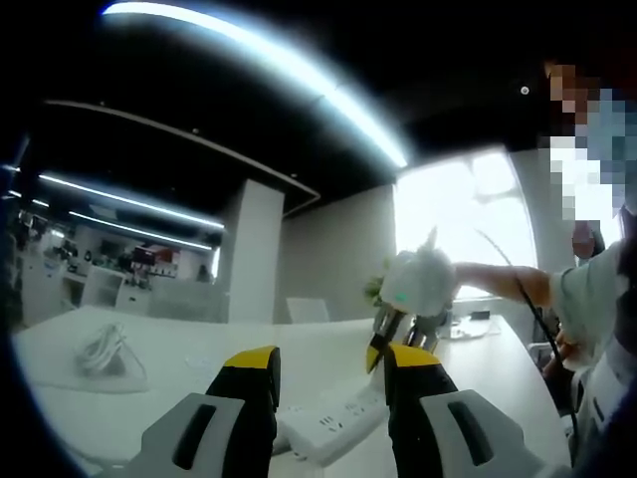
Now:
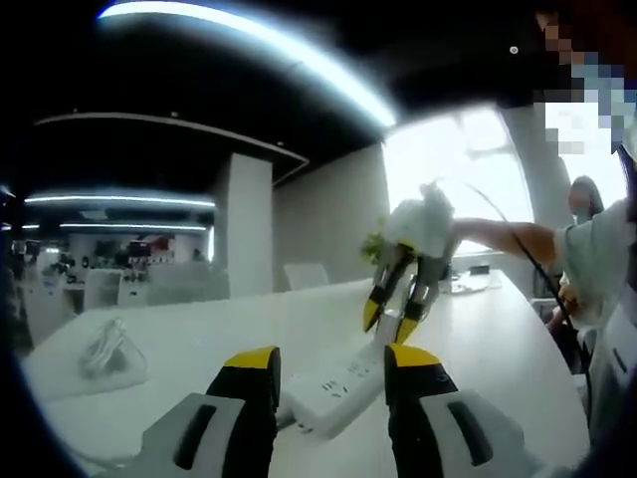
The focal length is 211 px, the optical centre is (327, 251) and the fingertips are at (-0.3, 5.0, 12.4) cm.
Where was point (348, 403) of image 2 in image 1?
[344, 437]
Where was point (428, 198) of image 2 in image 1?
[424, 254]
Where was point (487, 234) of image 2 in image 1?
[487, 279]
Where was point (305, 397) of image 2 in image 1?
[301, 428]
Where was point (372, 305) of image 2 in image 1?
[373, 351]
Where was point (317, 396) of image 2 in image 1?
[313, 429]
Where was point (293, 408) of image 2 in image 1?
[289, 438]
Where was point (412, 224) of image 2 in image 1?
[410, 274]
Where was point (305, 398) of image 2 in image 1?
[301, 429]
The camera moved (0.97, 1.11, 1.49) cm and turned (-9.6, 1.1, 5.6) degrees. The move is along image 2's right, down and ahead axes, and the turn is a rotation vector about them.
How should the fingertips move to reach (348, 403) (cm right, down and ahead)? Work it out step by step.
Match in image 1: (344, 437)
Lens distortion: too large to triangulate
Estimated depth ≈ 16.2 cm
Right of the camera ≈ 2.1 cm
Down from the camera ≈ 14.5 cm
From the fingertips = (right, down, depth) − fingertips = (2.1, 14.5, 16.2) − (-0.3, 5.0, 12.4) = (2.4, 9.5, 3.8) cm
Would the fingertips close on that exact spot? no
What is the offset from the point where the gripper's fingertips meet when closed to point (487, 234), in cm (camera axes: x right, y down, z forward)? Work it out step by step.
Match in image 1: (487, 279)
Lens distortion: too large to triangulate
Estimated depth ≈ 23.4 cm
Right of the camera ≈ 22.6 cm
Down from the camera ≈ -2.4 cm
From the fingertips = (right, down, depth) − fingertips = (22.6, -2.4, 23.4) − (-0.3, 5.0, 12.4) = (22.9, -7.4, 11.0) cm
Would the fingertips close on that exact spot? no
